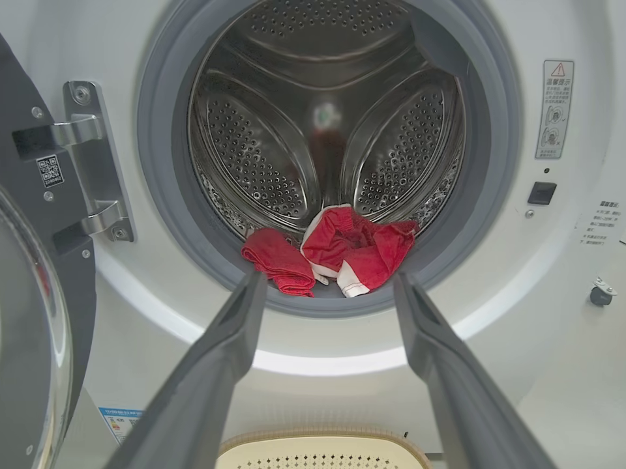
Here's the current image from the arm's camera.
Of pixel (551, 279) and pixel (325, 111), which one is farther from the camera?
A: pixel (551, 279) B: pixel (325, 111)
B
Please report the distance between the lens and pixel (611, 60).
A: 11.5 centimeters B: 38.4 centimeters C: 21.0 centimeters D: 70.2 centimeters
C
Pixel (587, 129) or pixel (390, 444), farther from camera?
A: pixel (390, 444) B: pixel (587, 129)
A
